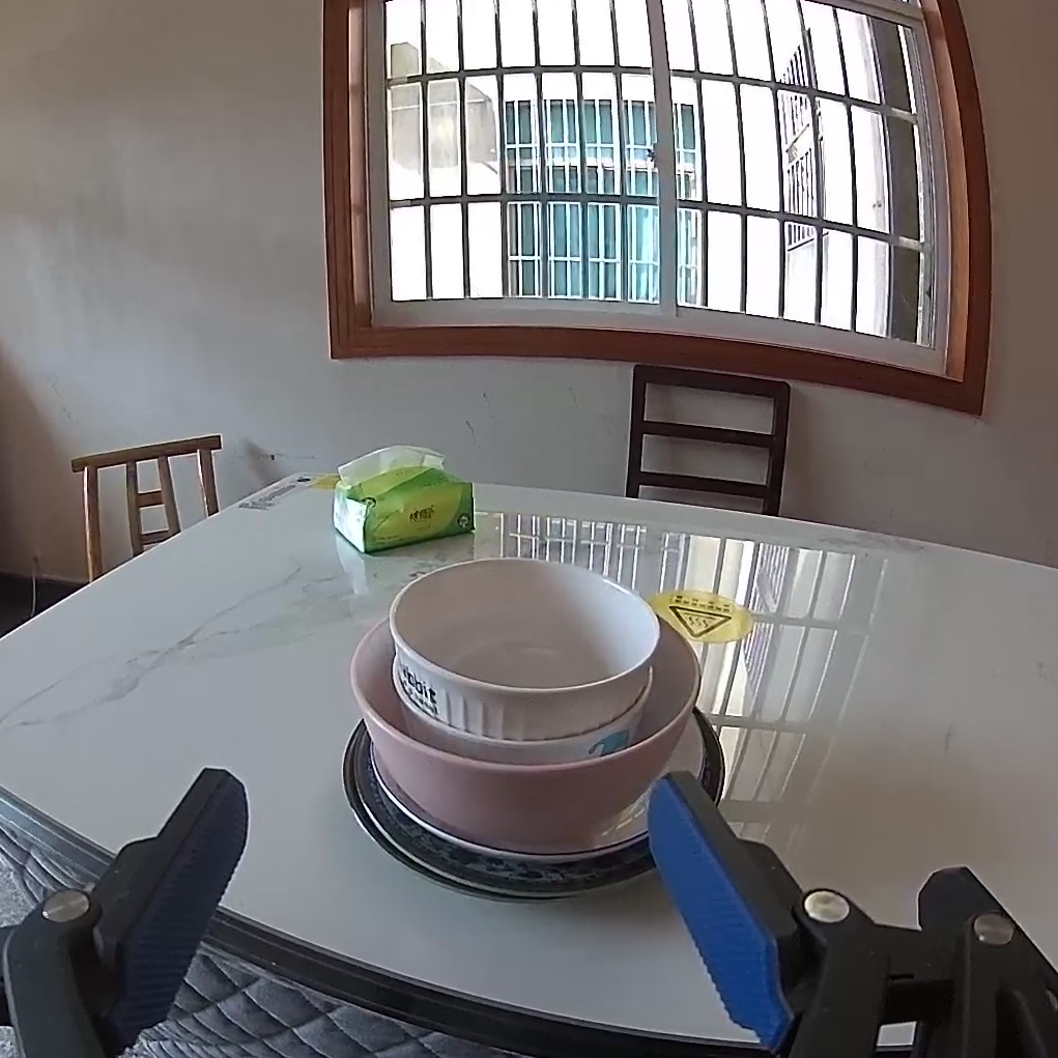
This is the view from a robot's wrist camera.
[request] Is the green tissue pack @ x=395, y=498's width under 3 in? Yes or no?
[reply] no
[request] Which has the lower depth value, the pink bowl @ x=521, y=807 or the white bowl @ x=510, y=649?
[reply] The closer one is the pink bowl.
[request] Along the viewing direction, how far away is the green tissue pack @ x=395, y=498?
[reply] Its depth is about 65.3 cm.
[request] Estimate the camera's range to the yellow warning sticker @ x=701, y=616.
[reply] 51.5 cm or so.
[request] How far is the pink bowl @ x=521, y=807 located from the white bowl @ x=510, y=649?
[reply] approx 9.2 cm
